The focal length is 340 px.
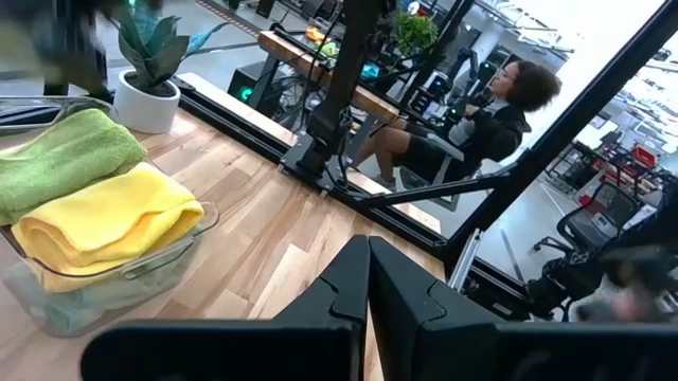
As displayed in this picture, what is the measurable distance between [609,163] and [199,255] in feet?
17.271

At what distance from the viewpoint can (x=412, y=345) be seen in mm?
62

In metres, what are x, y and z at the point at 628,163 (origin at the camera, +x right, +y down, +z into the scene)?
(3.507, -0.368, 4.140)

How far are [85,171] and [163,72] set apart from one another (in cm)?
26.5

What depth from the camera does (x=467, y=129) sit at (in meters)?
2.003

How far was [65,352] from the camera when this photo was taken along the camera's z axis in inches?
12.37

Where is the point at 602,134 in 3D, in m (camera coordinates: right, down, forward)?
(3.342, -0.753, 4.348)

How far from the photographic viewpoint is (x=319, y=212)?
696 millimetres

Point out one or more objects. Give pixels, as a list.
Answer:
- person [498, 106]

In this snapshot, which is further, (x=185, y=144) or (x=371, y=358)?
(x=185, y=144)

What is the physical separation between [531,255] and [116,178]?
3.735 m

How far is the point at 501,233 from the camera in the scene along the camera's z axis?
345.5 centimetres

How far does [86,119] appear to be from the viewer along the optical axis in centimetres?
41.3

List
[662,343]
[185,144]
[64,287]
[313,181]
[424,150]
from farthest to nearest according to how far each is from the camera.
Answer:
[424,150] > [313,181] > [185,144] > [64,287] > [662,343]

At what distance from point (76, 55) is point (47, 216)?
0.487ft

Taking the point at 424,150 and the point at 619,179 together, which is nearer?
the point at 424,150

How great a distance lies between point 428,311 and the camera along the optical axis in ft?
0.198

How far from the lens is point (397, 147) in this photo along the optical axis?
1948 millimetres
